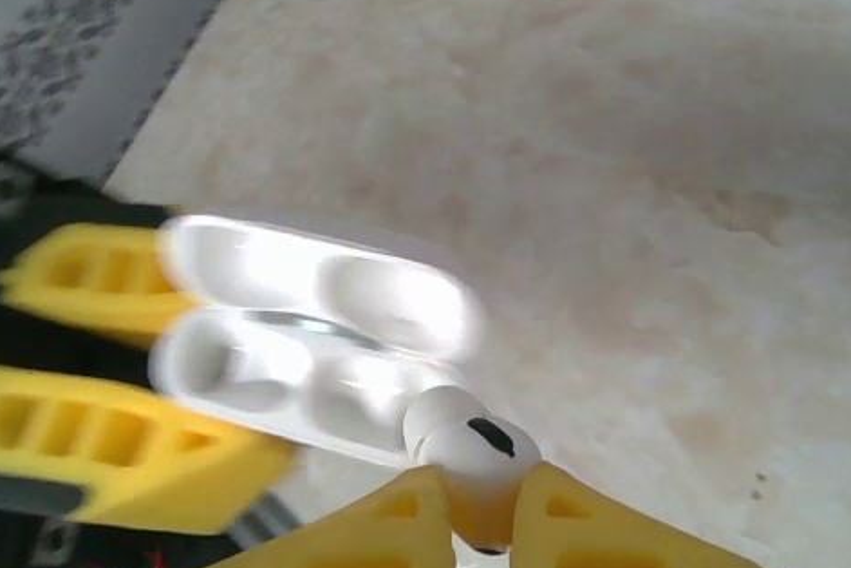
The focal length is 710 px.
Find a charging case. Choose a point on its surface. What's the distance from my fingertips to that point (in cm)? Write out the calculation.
Where the fingertips would meet: pixel (485, 509), depth ≈ 9.3 cm
Charging case: pixel (322, 331), depth ≈ 13.2 cm
Forward = object depth − fingertip depth = 13.2 − 9.3 = 3.9 cm
Right of the fingertips ≈ -3.0 cm
Down from the fingertips ≈ -1.8 cm
Total distance = √(forward² + right² + down²) = √(3.9² + (-3.0)² + (-1.8)²) = 5.2 cm
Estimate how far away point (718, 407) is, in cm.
34.3
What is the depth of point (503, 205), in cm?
43.7
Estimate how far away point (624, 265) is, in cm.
38.9
